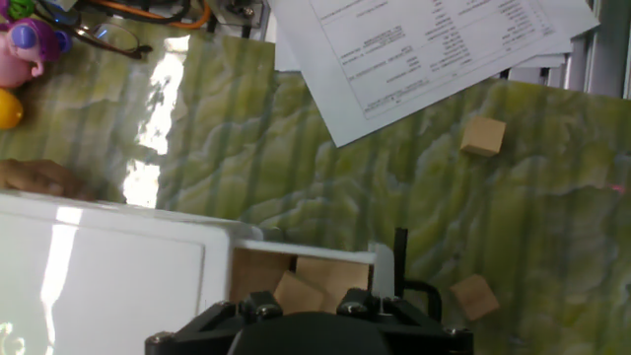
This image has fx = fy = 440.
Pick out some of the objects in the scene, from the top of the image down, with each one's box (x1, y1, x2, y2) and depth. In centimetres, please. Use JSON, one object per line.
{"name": "eyeglasses", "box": [35, 0, 153, 59], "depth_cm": 49.3}
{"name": "white printed paper", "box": [272, 0, 564, 147], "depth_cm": 47.0}
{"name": "pink purple toy", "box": [0, 0, 72, 88], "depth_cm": 42.7}
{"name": "white printed paper", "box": [275, 28, 300, 72], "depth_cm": 47.7}
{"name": "white printed paper", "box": [513, 54, 566, 68], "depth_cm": 45.8}
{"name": "yellow ball", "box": [0, 89, 24, 129], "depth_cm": 45.8}
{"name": "wooden block", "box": [460, 117, 506, 157], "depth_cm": 42.4}
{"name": "wooden block", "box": [450, 275, 500, 320], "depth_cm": 40.5}

